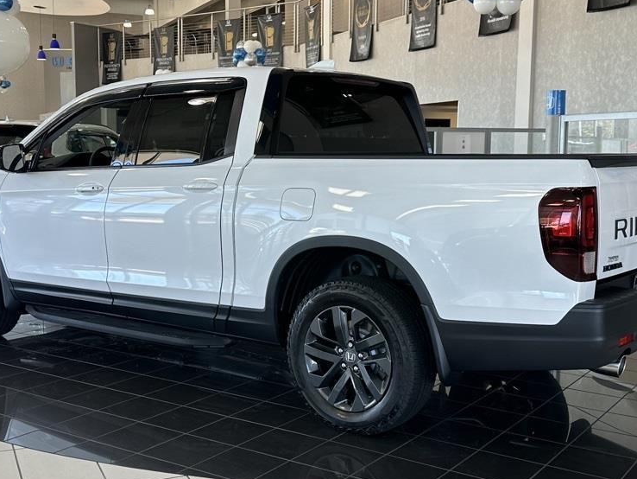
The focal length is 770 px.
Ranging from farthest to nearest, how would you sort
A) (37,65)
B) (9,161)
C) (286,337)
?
(37,65)
(9,161)
(286,337)

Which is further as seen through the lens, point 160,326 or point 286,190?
point 160,326

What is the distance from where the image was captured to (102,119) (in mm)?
4808

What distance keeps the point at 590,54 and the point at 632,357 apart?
19.9ft

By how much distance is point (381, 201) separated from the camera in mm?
3247

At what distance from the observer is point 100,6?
24.2m

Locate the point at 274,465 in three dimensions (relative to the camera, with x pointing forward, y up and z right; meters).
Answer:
(3.23, -0.94, -0.18)

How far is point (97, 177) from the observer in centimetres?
432

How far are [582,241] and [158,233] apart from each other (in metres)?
2.14

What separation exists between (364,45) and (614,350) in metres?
13.2

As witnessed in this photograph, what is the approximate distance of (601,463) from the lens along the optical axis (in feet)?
10.8

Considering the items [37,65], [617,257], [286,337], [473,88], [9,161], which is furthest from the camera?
[37,65]

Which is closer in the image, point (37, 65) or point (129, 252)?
point (129, 252)

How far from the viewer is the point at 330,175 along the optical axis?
3.40m

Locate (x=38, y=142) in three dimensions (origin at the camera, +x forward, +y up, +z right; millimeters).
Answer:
(4749, 597, -1720)

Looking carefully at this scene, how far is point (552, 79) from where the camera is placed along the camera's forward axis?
10631 mm

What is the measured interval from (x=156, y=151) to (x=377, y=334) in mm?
1618

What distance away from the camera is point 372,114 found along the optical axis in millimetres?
4325

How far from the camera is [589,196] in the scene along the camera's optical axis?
9.25 feet

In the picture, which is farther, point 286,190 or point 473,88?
point 473,88

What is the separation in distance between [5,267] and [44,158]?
2.40ft

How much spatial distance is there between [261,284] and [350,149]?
949 mm

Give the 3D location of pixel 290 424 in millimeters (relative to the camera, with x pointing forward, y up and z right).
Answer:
(3722, -886, -134)
